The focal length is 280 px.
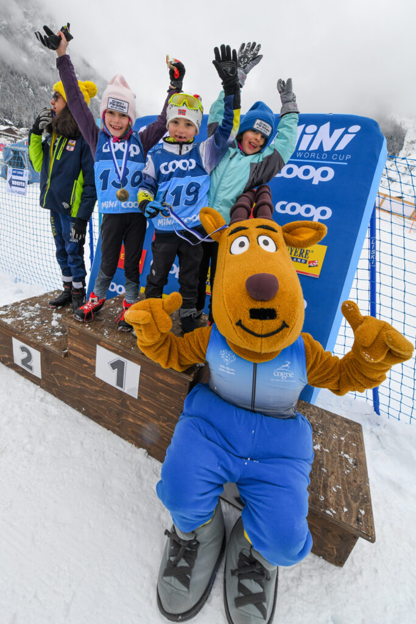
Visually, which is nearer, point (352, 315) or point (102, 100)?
point (352, 315)

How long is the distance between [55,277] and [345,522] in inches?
169

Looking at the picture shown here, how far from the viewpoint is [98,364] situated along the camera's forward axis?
5.73 ft

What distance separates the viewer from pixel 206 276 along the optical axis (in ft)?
7.00

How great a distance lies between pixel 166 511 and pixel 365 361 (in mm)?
1246

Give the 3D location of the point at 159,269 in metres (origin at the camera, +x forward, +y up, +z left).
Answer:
(1.72, 0.26, 0.29)

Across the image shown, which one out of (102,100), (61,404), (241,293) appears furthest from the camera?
(61,404)

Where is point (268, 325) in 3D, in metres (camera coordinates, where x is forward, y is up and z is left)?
(1.02, -0.05, -0.22)

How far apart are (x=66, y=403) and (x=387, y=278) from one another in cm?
567

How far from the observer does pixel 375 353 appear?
1.04m

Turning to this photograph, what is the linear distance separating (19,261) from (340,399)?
4897mm

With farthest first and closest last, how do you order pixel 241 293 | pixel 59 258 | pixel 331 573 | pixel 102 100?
pixel 59 258 → pixel 102 100 → pixel 331 573 → pixel 241 293

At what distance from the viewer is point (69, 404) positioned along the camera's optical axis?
2006 millimetres

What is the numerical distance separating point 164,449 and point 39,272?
3634mm

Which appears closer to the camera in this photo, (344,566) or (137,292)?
(344,566)

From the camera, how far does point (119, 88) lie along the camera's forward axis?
66.5 inches

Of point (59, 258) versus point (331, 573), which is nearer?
point (331, 573)

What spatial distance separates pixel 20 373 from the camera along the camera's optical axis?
2.19 metres

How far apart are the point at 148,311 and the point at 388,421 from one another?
7.38 ft

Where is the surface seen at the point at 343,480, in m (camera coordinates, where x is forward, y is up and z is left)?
(1.44, -0.85, -0.69)

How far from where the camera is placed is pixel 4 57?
45.6 metres

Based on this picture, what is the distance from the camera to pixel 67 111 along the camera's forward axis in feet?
6.62

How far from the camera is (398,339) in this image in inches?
37.9
